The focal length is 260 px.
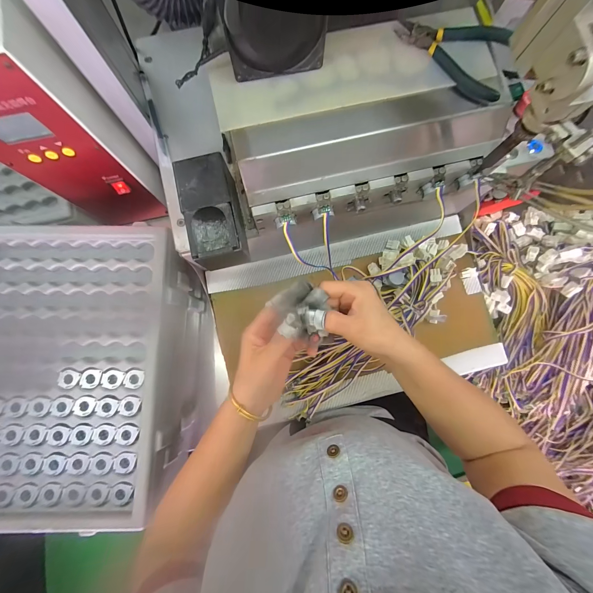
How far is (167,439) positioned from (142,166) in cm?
39.8

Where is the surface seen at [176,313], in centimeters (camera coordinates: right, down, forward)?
(-18.2, 2.6, 39.7)

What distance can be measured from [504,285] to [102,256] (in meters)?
0.668

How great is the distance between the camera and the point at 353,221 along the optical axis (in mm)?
521

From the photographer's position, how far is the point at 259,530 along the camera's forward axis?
0.672 feet

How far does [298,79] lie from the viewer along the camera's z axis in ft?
0.892

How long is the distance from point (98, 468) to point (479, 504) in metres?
0.426

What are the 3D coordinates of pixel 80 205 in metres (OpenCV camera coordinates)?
(-0.346, -0.146, 0.420)

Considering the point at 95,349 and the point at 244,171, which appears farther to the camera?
the point at 95,349

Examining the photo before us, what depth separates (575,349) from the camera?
0.440 m

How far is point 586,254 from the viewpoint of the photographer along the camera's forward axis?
414 mm

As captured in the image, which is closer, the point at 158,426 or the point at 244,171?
the point at 244,171

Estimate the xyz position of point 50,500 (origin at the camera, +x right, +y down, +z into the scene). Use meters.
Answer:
(-0.315, 0.261, 0.335)

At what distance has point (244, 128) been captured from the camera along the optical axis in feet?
0.889

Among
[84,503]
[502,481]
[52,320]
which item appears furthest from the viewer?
[52,320]

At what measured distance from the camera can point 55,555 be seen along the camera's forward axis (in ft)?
2.292

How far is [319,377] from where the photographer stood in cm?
40.6

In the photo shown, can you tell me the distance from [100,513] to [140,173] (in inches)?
18.20

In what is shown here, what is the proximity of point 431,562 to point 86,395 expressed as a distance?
1.367 ft

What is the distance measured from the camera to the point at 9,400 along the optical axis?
0.353 metres

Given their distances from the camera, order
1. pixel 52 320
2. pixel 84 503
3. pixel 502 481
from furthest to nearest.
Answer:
1. pixel 52 320
2. pixel 84 503
3. pixel 502 481

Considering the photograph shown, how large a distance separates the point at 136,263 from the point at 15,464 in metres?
0.301

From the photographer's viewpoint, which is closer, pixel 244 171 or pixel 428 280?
pixel 244 171
